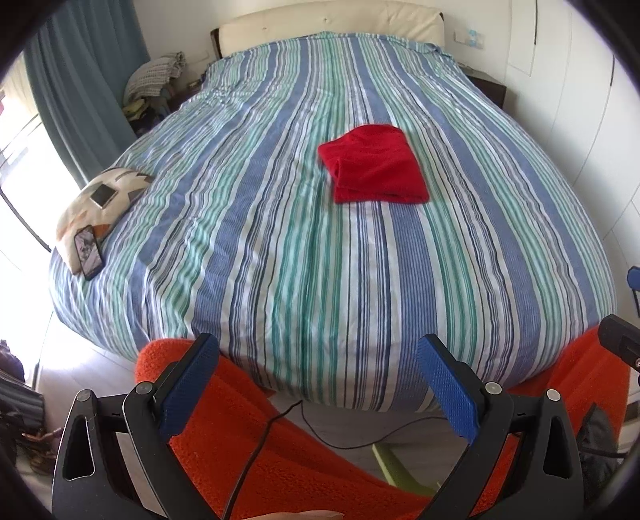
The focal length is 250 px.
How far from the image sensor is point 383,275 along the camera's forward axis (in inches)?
13.74

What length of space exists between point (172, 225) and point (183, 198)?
0.085 meters

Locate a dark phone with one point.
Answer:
[89, 251]

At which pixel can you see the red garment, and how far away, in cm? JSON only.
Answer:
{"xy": [374, 164], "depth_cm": 44.4}

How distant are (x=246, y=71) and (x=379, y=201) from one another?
1.421 metres

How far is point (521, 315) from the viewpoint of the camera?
0.280 metres

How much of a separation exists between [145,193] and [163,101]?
5.565ft

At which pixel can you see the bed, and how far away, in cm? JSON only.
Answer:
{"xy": [279, 260], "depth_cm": 38.6}

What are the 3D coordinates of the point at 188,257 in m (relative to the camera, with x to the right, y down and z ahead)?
(-0.239, -0.015, 0.419)

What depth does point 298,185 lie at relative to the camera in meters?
0.482

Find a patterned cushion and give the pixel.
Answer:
(78, 215)

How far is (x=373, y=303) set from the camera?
33.1 centimetres

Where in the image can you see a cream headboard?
[331, 24]

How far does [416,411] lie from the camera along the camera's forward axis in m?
0.350

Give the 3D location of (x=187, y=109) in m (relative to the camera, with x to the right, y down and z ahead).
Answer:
(-0.732, -0.888, 1.054)

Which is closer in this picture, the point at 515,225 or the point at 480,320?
the point at 480,320

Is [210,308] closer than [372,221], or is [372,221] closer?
[210,308]

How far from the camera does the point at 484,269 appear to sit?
0.329m

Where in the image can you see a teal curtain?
[80, 80]

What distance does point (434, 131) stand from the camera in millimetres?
547

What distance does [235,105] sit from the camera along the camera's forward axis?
2.873 ft

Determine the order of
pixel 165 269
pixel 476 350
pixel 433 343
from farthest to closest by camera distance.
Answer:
pixel 165 269, pixel 476 350, pixel 433 343

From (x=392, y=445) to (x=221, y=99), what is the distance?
1629 mm
